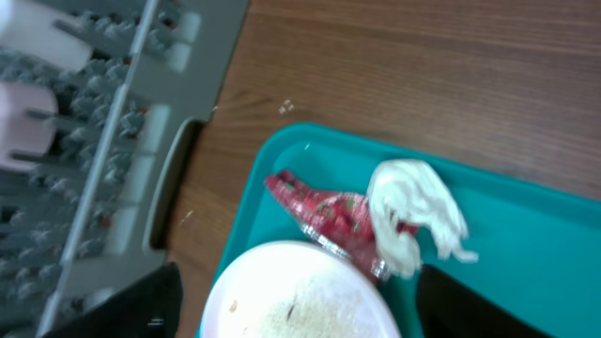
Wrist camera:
The red wrapper sits 164 millimeters from the gripper's fingertips.
Right now, the teal tray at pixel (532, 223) is 209 millimeters from the gripper tips.
